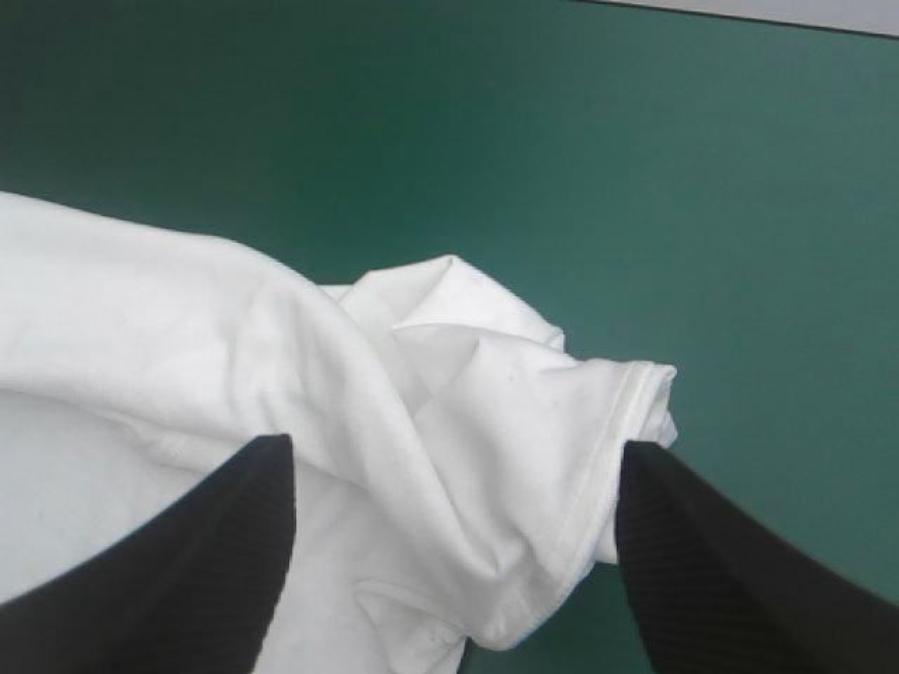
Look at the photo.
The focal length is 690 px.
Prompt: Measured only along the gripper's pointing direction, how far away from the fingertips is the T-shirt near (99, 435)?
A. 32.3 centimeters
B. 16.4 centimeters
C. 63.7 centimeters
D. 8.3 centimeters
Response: B

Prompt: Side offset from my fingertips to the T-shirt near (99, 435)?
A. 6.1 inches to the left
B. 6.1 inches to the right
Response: A

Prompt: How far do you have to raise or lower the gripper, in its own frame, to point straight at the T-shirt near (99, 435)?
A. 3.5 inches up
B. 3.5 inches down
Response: B

